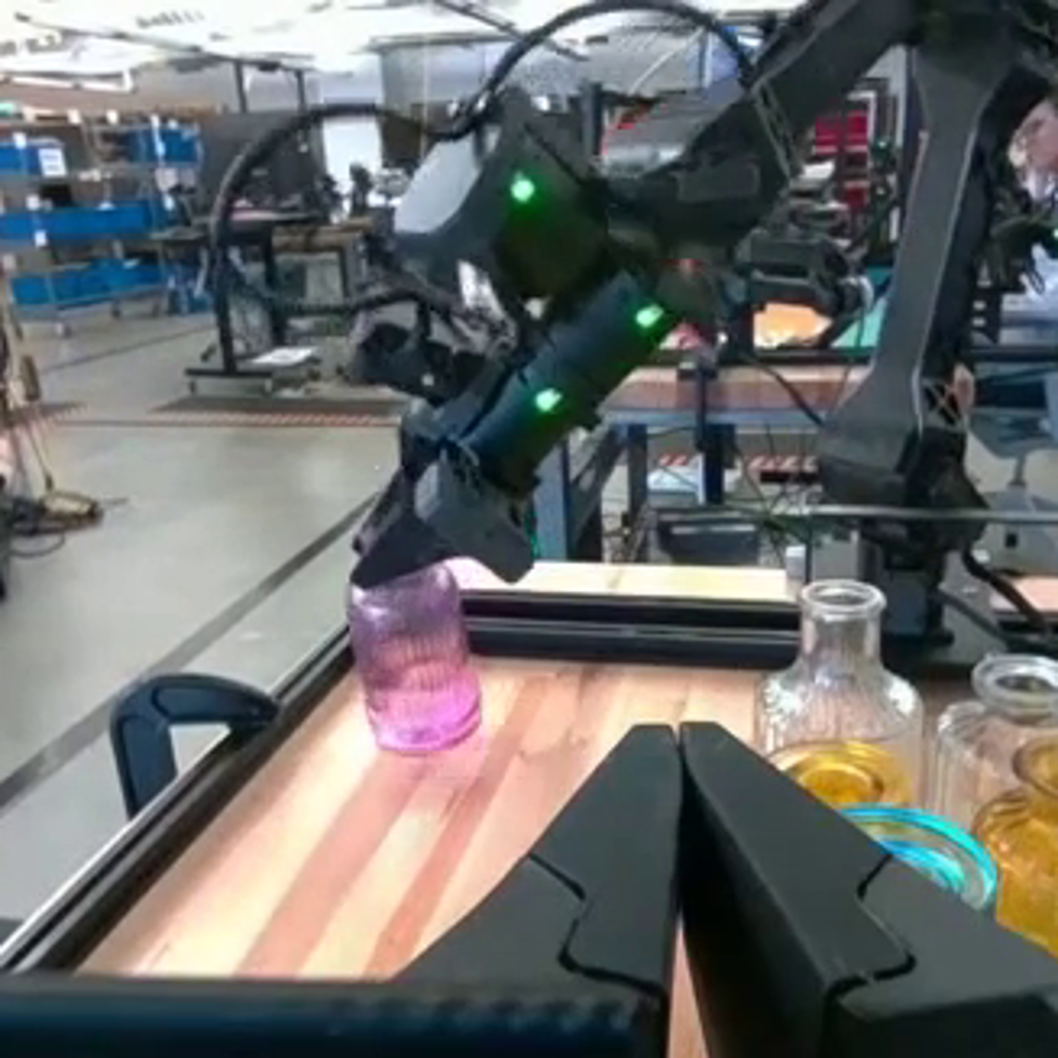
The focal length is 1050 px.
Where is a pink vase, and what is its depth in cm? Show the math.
Pixel: (406, 616)
Edge pixels: (361, 672), (468, 651)
Apparent span = sqrt((468 - 361)^2 + (672 - 651)^2) = 109 px
Physical span ≈ 6.2 cm
Distance from the camera = focal length * physical span / apparent span = 1050 * 6.2 / 109 = 59.7 cm
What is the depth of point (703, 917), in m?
0.088
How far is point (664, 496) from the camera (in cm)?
284.1
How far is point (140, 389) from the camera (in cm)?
576.8
